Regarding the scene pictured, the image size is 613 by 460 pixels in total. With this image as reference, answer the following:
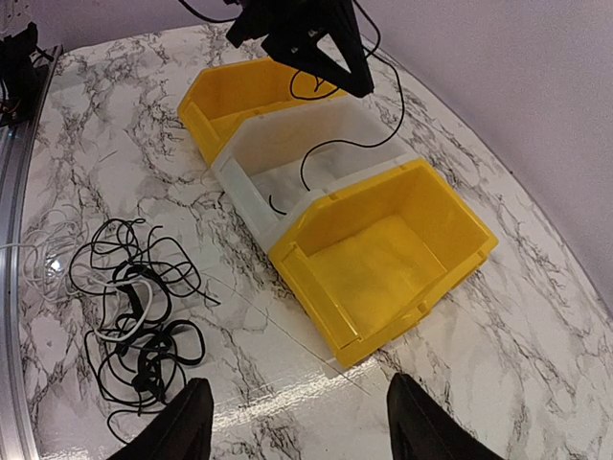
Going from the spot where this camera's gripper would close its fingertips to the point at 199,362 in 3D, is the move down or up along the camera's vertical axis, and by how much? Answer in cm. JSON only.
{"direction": "down", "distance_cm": 6.0}

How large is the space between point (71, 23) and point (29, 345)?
711mm

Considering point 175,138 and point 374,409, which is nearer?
point 374,409

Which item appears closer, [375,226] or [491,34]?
[375,226]

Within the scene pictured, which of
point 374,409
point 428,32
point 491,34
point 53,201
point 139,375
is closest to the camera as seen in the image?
point 139,375

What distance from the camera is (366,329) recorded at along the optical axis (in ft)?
0.942

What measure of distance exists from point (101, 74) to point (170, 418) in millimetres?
617

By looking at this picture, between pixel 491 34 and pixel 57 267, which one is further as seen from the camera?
pixel 491 34

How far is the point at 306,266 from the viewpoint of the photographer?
0.268 m

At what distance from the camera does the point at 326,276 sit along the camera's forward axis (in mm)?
313

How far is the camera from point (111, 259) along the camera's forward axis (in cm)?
28.9

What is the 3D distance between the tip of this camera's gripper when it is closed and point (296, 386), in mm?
176

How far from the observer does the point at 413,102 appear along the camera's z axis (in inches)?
21.52

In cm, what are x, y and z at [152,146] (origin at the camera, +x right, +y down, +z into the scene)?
(-18.6, -10.4, 38.6)

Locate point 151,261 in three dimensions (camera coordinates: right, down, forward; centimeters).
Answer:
(-14.2, 3.2, 29.7)

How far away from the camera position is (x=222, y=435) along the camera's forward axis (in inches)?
8.59

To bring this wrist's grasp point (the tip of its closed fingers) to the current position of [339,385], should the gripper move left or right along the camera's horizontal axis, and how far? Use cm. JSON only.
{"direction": "right", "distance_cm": 3.3}

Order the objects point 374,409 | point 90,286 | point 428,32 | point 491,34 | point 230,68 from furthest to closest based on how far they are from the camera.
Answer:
point 428,32
point 491,34
point 230,68
point 90,286
point 374,409

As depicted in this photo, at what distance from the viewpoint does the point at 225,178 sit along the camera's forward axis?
0.326 meters

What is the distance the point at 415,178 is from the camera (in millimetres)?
327

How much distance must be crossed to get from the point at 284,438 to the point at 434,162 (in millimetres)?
404

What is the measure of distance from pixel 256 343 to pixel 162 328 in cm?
8.3

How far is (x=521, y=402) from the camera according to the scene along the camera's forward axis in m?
0.257

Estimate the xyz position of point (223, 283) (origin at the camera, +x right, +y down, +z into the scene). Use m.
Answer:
(-0.069, 0.051, 0.296)

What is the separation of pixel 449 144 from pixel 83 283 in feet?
1.763

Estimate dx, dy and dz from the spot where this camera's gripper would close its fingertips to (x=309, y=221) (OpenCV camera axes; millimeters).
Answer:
(8, -56, 175)

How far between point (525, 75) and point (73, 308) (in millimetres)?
686
